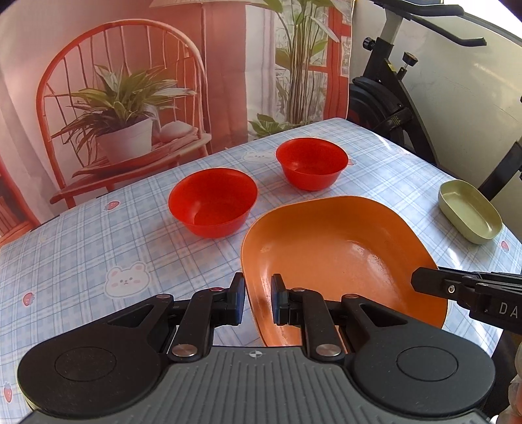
Any idea how wide the wide bowl @ (x=312, y=164) is?
A) 5 cm B) 10 cm
B

